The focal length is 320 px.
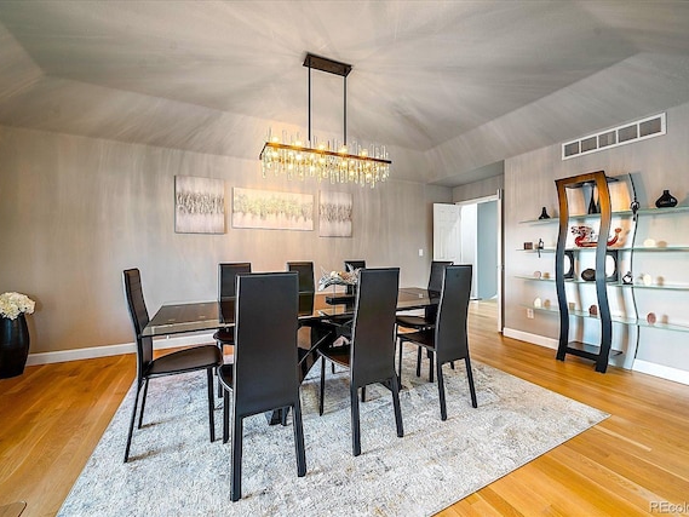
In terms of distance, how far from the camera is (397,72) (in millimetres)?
2824

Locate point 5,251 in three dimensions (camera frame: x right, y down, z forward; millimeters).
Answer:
(-3526, -75, 3258)

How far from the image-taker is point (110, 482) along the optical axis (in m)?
1.64

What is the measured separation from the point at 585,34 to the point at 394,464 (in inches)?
125

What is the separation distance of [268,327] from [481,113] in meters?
3.49

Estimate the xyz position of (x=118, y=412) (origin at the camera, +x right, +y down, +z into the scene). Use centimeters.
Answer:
(-171, 116, 238)

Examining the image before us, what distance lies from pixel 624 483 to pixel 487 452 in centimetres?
64

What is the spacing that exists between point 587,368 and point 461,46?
3256 mm

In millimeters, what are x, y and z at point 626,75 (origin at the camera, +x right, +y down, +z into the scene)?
(2389, -1550, 2734)

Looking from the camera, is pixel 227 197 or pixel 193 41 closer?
pixel 193 41

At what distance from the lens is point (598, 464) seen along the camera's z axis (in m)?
1.80

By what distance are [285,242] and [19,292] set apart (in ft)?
9.58

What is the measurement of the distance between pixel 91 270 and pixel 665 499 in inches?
196

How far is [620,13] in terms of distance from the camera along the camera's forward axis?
2.10 meters

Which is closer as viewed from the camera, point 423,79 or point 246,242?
point 423,79

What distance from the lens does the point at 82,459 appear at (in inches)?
72.1

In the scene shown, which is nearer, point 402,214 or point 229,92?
point 229,92

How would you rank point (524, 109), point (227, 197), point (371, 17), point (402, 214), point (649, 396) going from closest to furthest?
point (371, 17), point (649, 396), point (524, 109), point (227, 197), point (402, 214)

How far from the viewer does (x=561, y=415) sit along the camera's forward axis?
90.8 inches

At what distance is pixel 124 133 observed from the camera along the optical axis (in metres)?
3.55

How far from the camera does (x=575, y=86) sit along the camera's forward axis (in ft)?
9.93

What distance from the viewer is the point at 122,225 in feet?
12.2

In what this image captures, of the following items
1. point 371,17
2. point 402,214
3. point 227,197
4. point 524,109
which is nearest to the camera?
point 371,17
